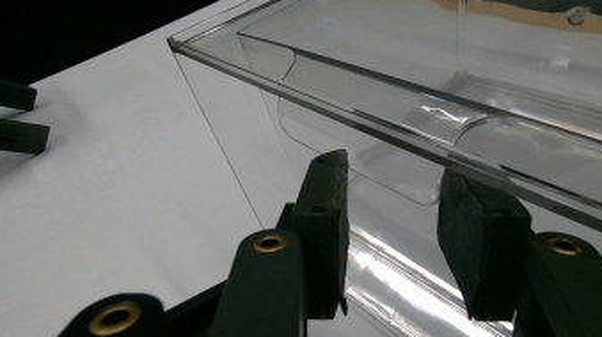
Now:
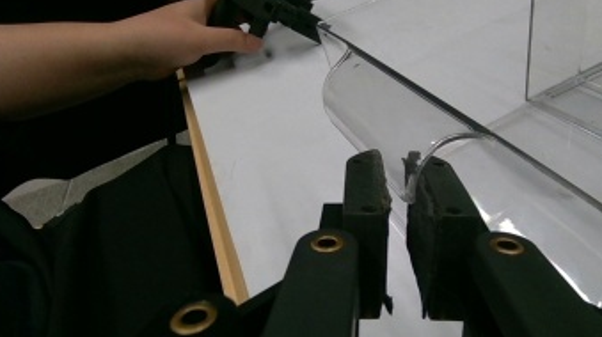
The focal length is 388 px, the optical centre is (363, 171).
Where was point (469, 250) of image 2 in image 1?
on the gripper
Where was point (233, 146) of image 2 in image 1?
out of view
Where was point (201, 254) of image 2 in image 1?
out of view
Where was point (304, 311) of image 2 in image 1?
on the gripper
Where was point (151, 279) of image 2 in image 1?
out of view
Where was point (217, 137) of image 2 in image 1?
out of view
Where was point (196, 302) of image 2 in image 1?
on the gripper
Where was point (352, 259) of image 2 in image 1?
on the gripper
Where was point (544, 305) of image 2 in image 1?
on the gripper
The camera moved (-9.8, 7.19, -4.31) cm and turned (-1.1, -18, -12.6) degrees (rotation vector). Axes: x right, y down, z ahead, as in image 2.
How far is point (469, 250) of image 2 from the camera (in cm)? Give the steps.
Same point in image 1: it moves with the camera, so can't triangulate
Depth by eye ≈ 7.7 cm
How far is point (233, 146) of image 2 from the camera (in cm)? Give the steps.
Same point in image 1: out of view, so can't triangulate
Depth by eye ≈ 30.0 cm
